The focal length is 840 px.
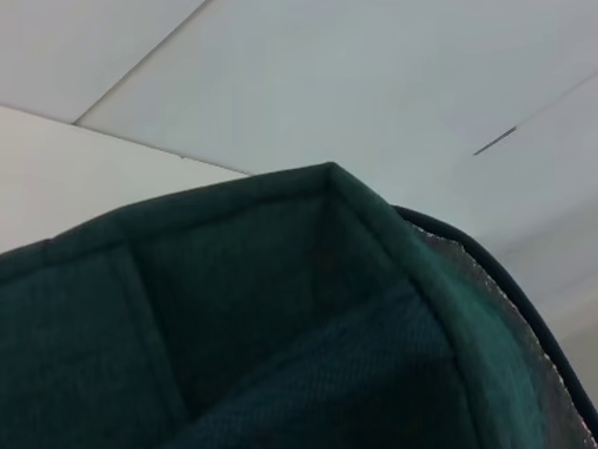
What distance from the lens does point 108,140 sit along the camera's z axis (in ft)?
1.730

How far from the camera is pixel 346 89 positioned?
0.579 m

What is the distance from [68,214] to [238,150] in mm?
166

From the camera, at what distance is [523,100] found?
2.291 ft

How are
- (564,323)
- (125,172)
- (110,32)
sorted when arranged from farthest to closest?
(564,323) > (125,172) > (110,32)

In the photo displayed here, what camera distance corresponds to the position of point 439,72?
605 mm

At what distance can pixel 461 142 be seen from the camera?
2.374 ft

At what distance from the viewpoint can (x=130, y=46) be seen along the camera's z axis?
45.8 centimetres

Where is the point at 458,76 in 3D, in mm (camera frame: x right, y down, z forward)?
(117, -108, 622)

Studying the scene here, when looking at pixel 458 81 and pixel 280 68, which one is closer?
pixel 280 68

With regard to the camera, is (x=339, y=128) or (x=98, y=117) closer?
(x=98, y=117)

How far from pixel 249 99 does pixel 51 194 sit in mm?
148

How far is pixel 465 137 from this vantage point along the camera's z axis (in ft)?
2.366

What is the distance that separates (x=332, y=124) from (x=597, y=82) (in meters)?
0.253

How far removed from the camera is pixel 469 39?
0.581 meters

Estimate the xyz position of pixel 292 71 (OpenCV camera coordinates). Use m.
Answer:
(-0.004, -0.098, 0.536)

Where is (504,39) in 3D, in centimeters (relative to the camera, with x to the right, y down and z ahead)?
(14.4, -13.0, 59.9)

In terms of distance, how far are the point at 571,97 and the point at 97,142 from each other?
1.365 feet

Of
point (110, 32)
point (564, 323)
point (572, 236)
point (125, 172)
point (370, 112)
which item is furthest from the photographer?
point (564, 323)

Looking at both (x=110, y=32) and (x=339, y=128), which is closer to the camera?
(x=110, y=32)

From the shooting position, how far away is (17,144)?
461 mm

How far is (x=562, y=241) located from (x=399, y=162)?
483 millimetres

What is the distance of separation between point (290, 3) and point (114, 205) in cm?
15.7
